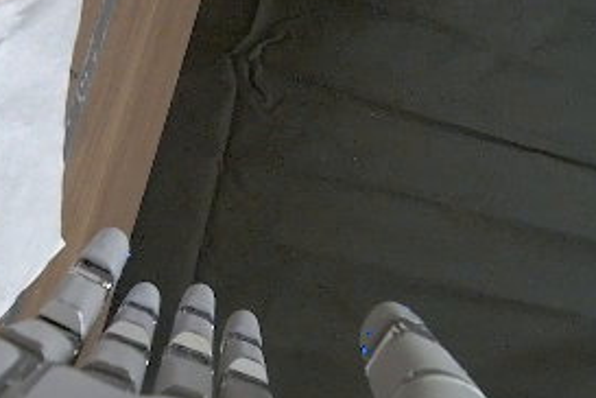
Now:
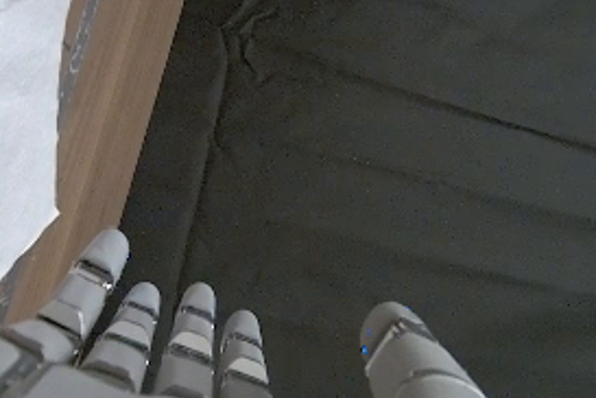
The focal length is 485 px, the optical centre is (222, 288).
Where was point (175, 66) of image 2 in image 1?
[184, 92]
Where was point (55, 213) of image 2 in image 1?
[61, 244]
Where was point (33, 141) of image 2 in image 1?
[38, 171]
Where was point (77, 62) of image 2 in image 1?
[84, 90]
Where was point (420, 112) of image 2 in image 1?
[433, 136]
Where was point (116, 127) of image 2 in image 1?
[124, 154]
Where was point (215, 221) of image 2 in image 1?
[224, 248]
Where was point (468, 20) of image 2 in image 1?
[480, 44]
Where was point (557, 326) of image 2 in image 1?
[580, 355]
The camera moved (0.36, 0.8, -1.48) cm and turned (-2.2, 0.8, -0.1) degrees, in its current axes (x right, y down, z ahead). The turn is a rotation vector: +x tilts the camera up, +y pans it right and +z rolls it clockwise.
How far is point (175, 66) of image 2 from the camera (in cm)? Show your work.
Match in image 1: (184, 92)
Lens distortion: small, but non-square pixels can throw off triangulation
Estimated depth ≈ 57.8 cm
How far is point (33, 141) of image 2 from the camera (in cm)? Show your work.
Match in image 1: (38, 171)
Lens distortion: small, but non-square pixels can throw off triangulation
Estimated depth ≈ 28.4 cm
